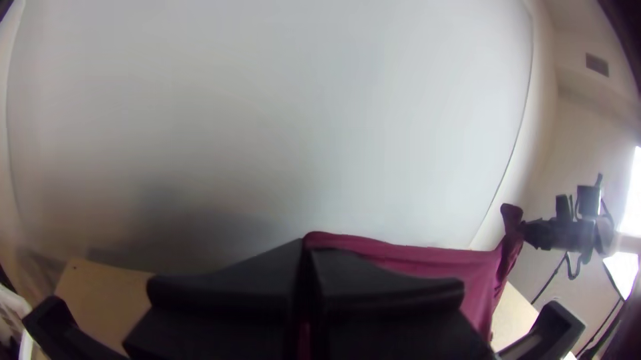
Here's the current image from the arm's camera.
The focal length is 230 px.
**Question:** Can you see whether point (379, 221) or point (125, 301) is farther from the camera? Use a full sentence.
**Answer:** Of the pair point (379, 221) and point (125, 301), the one farther out is point (379, 221).

**Question:** Can you see whether point (412, 207) or point (353, 47) is farther from the camera? Use a full sentence.
**Answer:** Of the pair point (412, 207) and point (353, 47), the one farther out is point (412, 207).

**Question:** Can you see whether point (187, 36) or point (304, 24) is farther from the camera? Use a full sentence.
**Answer:** Of the pair point (187, 36) and point (304, 24), the one farther out is point (304, 24).

**Question:** Please report the distance between the lens and point (479, 124). Use a full sentence.
**Answer:** From the lens, point (479, 124) is about 59.1 cm away.

**Question:** Determine the distance from point (353, 47) to point (125, 301). Use a full sentence.
**Answer:** As the crow flies, point (353, 47) to point (125, 301) is 61.4 cm.

**Question:** Between point (187, 36) and point (479, 124), what's the distance? Use a full sentence.
**Answer:** In the real scene, point (187, 36) and point (479, 124) are separated by 84.0 cm, point to point.

